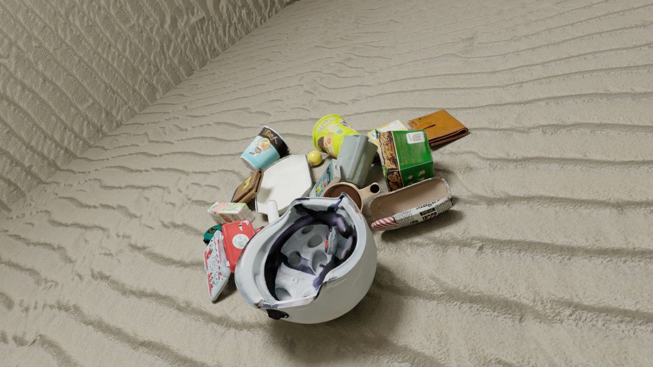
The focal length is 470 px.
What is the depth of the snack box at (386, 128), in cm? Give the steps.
Edges: (371, 140), (402, 123)
True size: about 8.5 cm
Size in pixels = sqrt((402 - 371)^2 + (140 - 123)^2) = 35 px
Distance from the camera = focal length * true size / size in pixels = 470 * 8.5 / 35 = 114.1 cm
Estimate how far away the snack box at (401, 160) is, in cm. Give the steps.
Edges: (391, 130), (403, 187)
True size: about 12.2 cm
Size in pixels = sqrt((403 - 391)^2 + (187 - 130)^2) = 58 px
Distance from the camera = focal length * true size / size in pixels = 470 * 12.2 / 58 = 98.9 cm
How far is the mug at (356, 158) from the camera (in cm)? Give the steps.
Edges: (363, 134), (347, 182)
True size: about 11.4 cm
Size in pixels = sqrt((363 - 347)^2 + (182 - 134)^2) = 51 px
Distance from the camera = focal length * true size / size in pixels = 470 * 11.4 / 51 = 105.1 cm
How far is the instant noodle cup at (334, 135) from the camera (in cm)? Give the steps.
Edges: (345, 120), (317, 149)
True size: about 10.5 cm
Size in pixels = sqrt((345 - 317)^2 + (149 - 120)^2) = 40 px
Distance from the camera = focal length * true size / size in pixels = 470 * 10.5 / 40 = 123.4 cm
